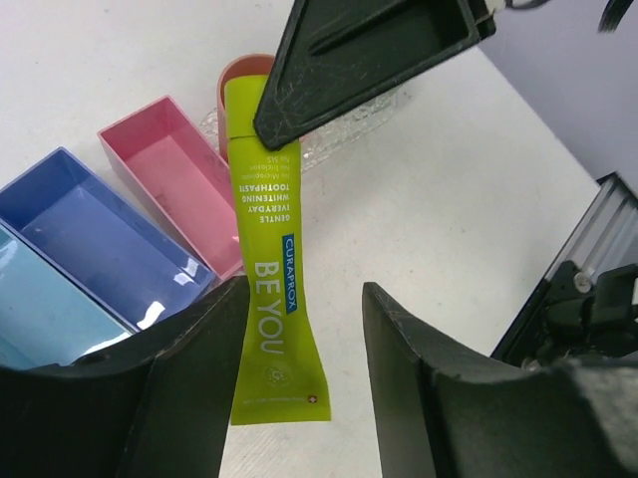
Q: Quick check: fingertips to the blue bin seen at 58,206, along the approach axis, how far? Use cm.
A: Roughly 17.5cm.
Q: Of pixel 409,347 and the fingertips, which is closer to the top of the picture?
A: The fingertips are closer to the top edge than pixel 409,347.
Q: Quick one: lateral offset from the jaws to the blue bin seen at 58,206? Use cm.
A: 24.3cm to the left, roughly.
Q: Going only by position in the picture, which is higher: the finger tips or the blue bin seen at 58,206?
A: In the picture, the blue bin seen at 58,206 appears higher than the finger tips.
